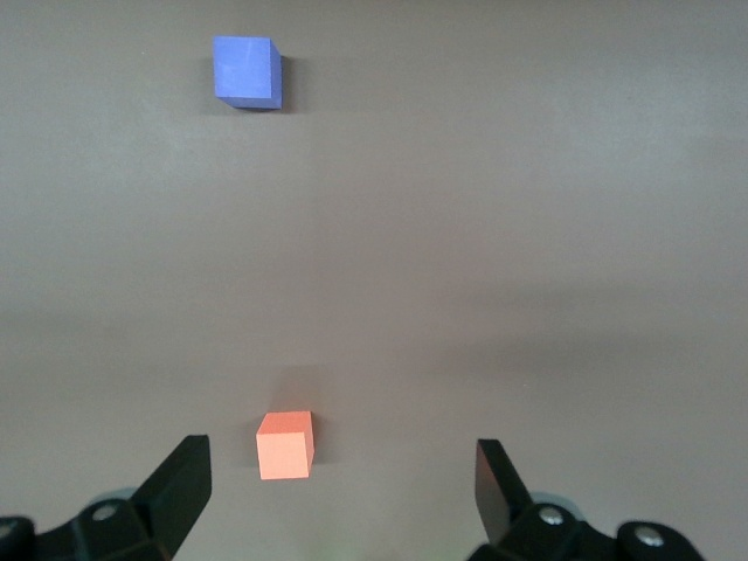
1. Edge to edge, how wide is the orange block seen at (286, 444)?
0.071m.
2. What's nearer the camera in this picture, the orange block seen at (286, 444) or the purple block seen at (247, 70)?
The purple block.
